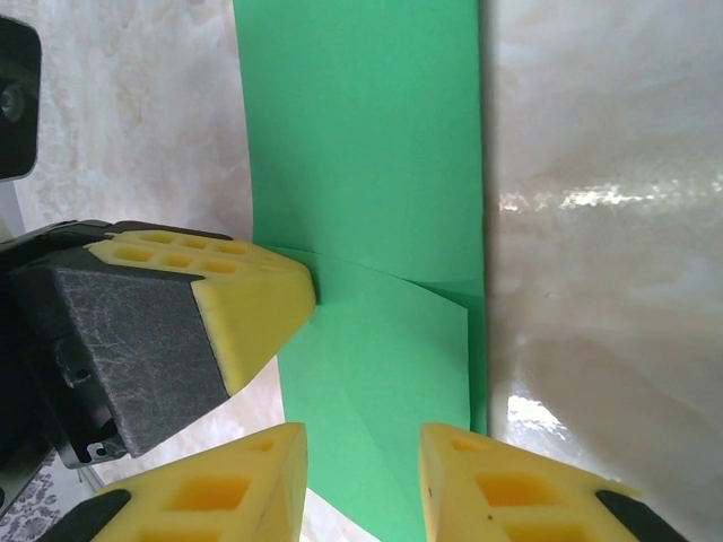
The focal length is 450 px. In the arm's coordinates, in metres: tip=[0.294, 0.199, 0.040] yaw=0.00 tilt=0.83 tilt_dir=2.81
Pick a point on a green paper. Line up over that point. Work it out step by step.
Green paper: pixel (375, 367)
Spot straight below the gripper: (452, 393)
Error right in the image: about -0.028 m
Error up in the image: about -0.001 m
Image right, in the arm's axes = (cos(yaw), sin(yaw)) = (cos(0.00), sin(0.00)) = (1.000, 0.000)
Image up, in the arm's axes = (-sin(yaw), cos(yaw)) = (0.000, 1.000)
Move = error right * image right + error up * image up = -0.028 * (1.000, 0.000) + (-0.001) * (0.000, 1.000) = (-0.028, -0.001) m
New position = tip + move = (0.294, 0.199) + (-0.028, -0.001) = (0.266, 0.198) m
Length of the move = sqrt((-0.028)^2 + (-0.001)^2) = 0.028 m
Already lined up (within 0.02 m)? 0.028 >= 0.02, so no
